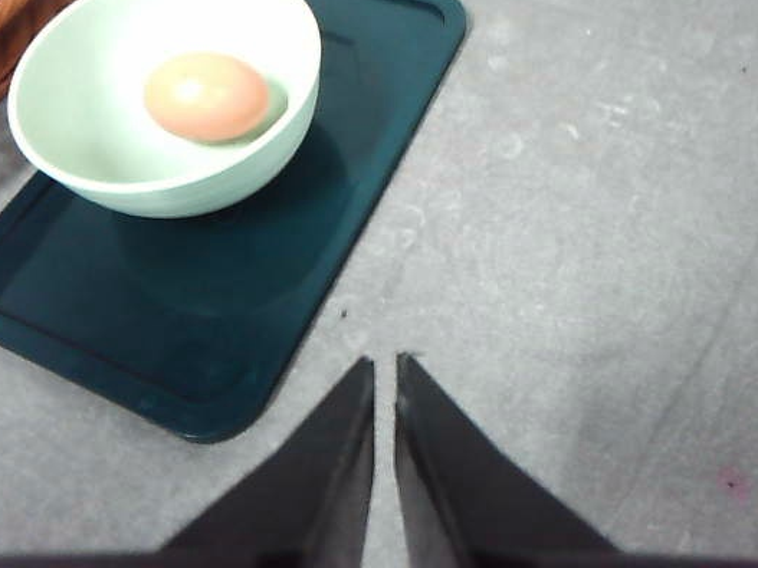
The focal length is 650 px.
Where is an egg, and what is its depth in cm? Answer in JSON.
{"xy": [206, 97], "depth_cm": 29.7}
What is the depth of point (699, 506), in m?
0.232
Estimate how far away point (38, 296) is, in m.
0.292
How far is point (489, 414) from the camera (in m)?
0.254
